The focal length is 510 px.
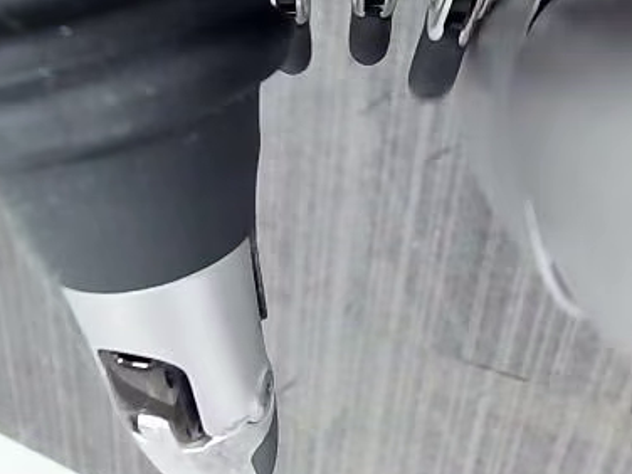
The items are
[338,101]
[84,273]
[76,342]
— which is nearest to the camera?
[84,273]

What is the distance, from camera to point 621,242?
0.233 ft

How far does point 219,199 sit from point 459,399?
2.379 ft

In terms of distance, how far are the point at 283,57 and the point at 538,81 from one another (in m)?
0.05

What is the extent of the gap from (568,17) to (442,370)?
68.7cm

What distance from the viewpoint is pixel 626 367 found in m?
0.62

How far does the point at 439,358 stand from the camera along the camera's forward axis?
27.90 inches

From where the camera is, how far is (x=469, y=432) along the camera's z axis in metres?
0.73

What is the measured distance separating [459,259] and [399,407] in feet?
0.83

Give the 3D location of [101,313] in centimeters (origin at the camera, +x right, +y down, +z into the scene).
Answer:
(-2.7, 0.9, 6.3)

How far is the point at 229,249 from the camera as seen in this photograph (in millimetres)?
65

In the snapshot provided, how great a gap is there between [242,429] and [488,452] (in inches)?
29.46

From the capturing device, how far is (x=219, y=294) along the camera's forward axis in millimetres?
66

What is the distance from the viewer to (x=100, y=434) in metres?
1.05

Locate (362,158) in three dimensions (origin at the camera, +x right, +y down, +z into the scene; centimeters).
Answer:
(6.0, -10.3, 65.6)

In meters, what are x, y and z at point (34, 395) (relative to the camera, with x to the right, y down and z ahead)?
(-0.612, 0.344, 1.097)

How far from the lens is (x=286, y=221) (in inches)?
28.65

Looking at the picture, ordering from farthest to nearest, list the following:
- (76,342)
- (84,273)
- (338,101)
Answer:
1. (76,342)
2. (338,101)
3. (84,273)

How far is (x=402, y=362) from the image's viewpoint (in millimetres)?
733

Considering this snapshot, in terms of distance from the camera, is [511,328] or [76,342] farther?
[76,342]

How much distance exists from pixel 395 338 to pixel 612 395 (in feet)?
0.87

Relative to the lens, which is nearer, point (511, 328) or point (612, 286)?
point (612, 286)
